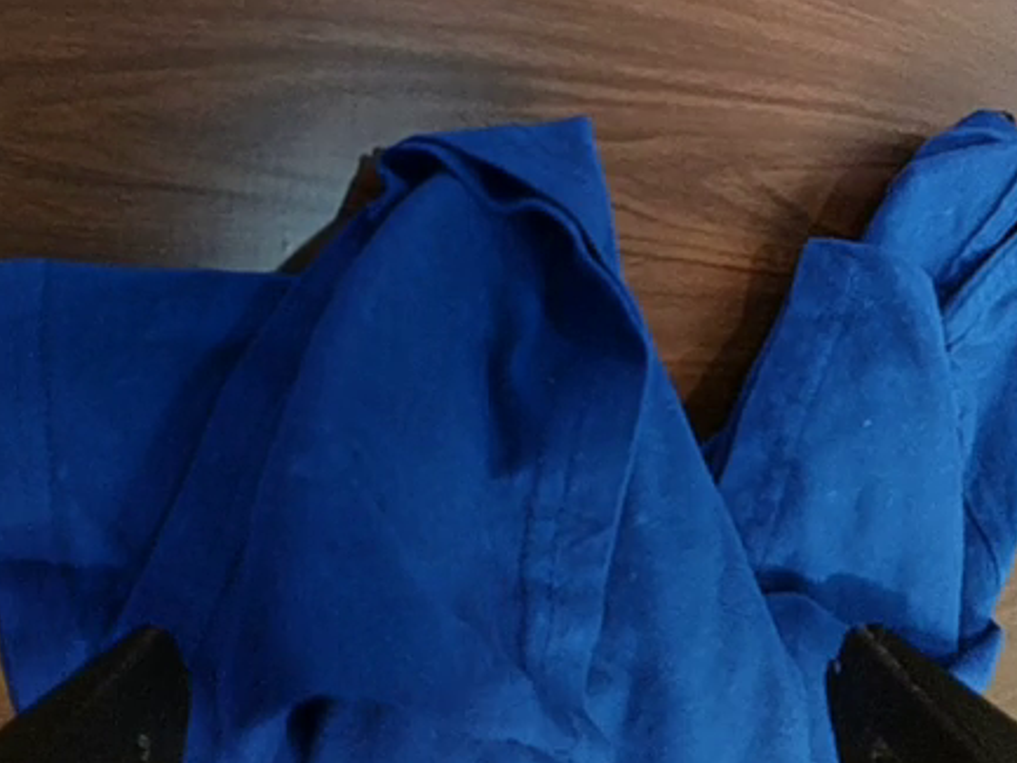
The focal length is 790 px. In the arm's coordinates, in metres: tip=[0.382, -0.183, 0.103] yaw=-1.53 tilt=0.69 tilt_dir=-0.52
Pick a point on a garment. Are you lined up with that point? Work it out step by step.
Garment: at (402, 482)
Spot straight below the gripper: (429, 635)
Offset right in the picture ≈ -0.003 m
Offset up in the picture ≈ 0.026 m
Picture right, in the arm's axes = (cos(yaw), sin(yaw)) = (cos(-1.53), sin(-1.53)) = (0.041, -0.999)
Picture up, in the arm's axes = (-sin(yaw), cos(yaw)) = (0.999, 0.041)
Move = offset right × picture right + offset up × picture up = -0.003 × (0.041, -0.999) + 0.026 × (0.999, 0.041) = (0.026, 0.004) m
New position = tip + move = (0.382, -0.183) + (0.026, 0.004) = (0.408, -0.179) m
Length of the move = √(0.026² + 0.004²) = 0.026 m
Lined up (within 0.02 m)? 0.026 ≥ 0.02, so no
